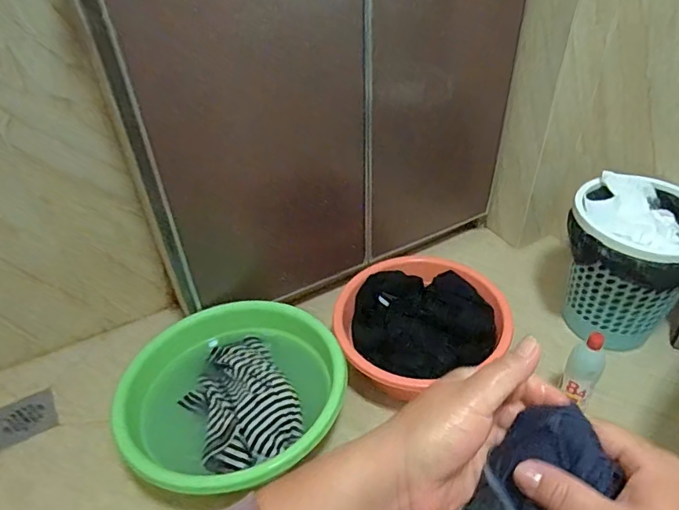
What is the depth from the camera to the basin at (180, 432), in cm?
87.7
